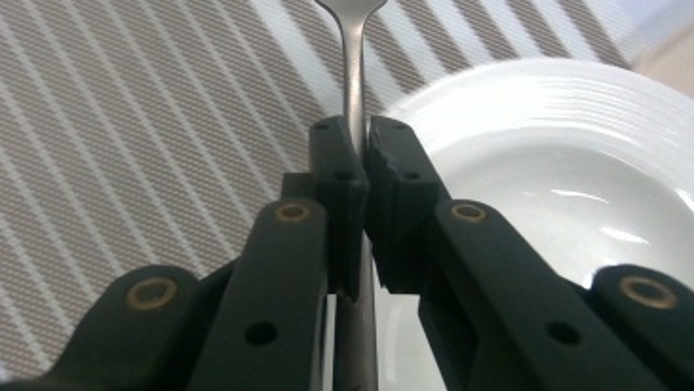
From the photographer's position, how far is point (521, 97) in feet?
0.490

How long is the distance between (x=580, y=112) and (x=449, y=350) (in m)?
0.120

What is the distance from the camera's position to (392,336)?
0.513ft

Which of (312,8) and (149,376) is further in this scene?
(312,8)

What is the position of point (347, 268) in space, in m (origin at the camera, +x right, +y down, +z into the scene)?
(0.000, 0.016, 0.088)

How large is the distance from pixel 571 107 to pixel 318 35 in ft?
0.336

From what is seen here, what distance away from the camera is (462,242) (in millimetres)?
73

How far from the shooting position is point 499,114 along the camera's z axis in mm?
149

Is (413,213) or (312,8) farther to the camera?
(312,8)

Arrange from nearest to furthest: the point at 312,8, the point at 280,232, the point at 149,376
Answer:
the point at 149,376 < the point at 280,232 < the point at 312,8

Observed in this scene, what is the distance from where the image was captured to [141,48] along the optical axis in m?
0.159

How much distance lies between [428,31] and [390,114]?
0.067 metres

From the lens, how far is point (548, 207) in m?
0.173

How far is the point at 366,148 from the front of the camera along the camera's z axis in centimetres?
10.5

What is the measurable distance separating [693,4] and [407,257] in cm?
22.4

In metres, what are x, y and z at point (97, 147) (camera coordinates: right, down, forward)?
(-0.094, -0.018, 0.151)

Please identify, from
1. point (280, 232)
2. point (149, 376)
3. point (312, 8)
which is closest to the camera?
point (149, 376)

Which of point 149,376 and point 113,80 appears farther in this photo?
point 113,80

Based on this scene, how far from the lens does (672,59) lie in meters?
0.201

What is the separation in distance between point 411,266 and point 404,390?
0.089m

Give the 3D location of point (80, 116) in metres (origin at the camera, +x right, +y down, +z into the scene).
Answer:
(-0.101, -0.030, 0.151)

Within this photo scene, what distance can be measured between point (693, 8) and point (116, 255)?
0.930 feet

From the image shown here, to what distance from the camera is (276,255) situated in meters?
0.068
